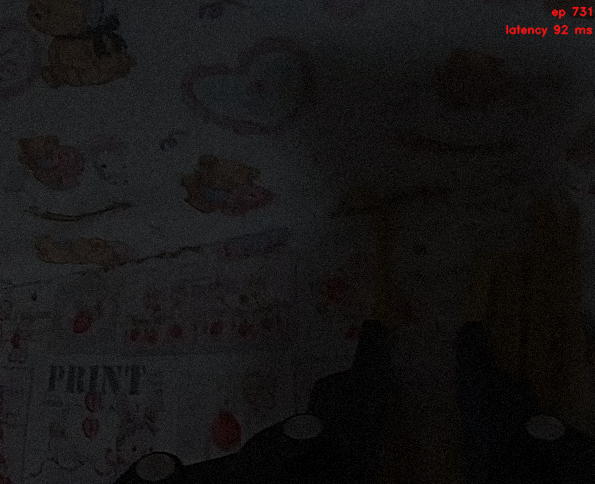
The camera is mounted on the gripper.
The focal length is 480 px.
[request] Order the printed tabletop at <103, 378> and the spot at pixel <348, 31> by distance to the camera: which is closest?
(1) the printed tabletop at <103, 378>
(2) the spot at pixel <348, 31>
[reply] (2) the spot at pixel <348, 31>
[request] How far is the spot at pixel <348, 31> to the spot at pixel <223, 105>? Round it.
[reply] 4cm
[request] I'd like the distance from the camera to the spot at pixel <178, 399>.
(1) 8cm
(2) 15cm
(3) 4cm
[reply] (2) 15cm
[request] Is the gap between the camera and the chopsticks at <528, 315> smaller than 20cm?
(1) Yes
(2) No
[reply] (1) Yes
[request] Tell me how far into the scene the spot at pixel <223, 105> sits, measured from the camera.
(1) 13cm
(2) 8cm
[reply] (1) 13cm
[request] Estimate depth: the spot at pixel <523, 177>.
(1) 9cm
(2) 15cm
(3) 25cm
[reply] (2) 15cm
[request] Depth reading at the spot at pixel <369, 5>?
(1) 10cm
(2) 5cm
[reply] (1) 10cm
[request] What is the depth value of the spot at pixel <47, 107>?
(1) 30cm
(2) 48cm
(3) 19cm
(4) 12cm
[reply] (4) 12cm
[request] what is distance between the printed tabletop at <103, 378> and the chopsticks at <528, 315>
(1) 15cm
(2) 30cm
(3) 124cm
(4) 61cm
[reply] (1) 15cm
